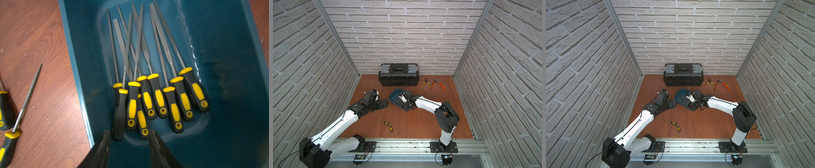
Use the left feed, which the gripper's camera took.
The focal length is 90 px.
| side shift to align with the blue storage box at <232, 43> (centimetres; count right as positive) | 10 |
